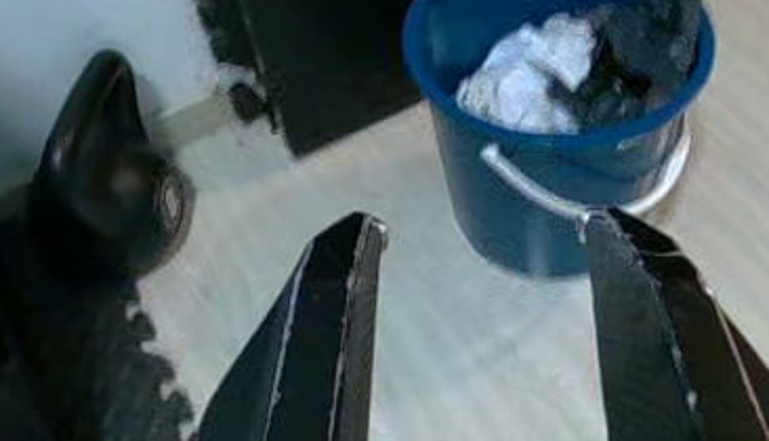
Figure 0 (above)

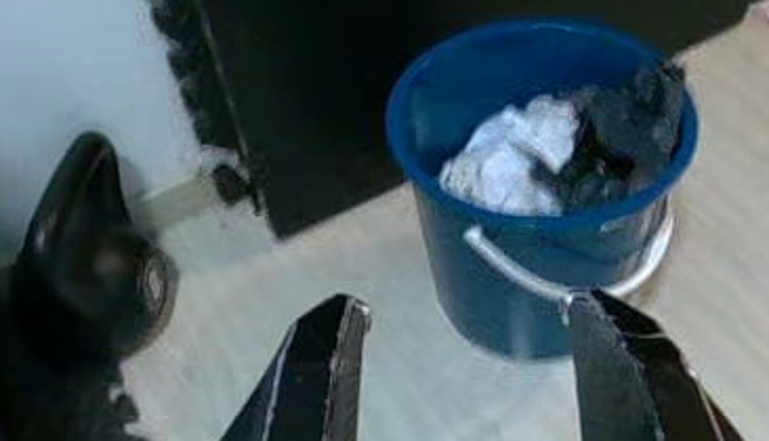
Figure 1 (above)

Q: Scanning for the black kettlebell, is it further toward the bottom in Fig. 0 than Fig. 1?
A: no
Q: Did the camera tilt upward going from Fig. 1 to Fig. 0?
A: no
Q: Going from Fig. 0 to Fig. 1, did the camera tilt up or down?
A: up
